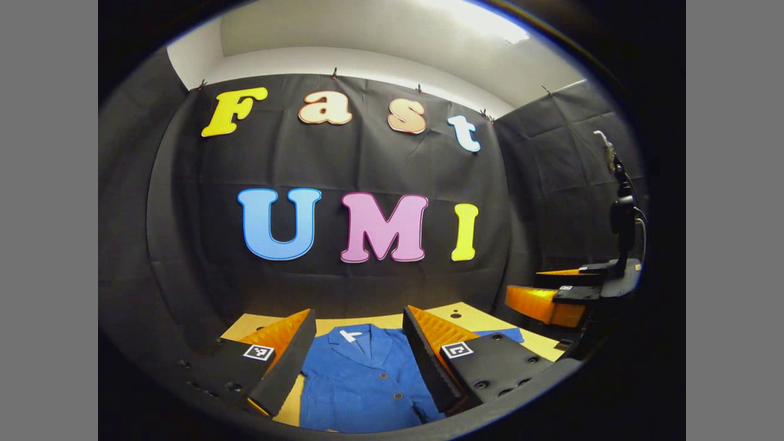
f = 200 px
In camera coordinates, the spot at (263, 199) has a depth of 59.5 centimeters.
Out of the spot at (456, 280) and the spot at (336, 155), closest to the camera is the spot at (336, 155).
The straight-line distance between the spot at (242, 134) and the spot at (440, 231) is 97.0 centimeters.
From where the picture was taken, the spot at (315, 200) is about 66.7 centimeters away.
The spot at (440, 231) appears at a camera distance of 85.3 centimeters.
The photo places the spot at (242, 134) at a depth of 54.5 centimeters.
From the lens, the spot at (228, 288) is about 54.2 centimeters away.
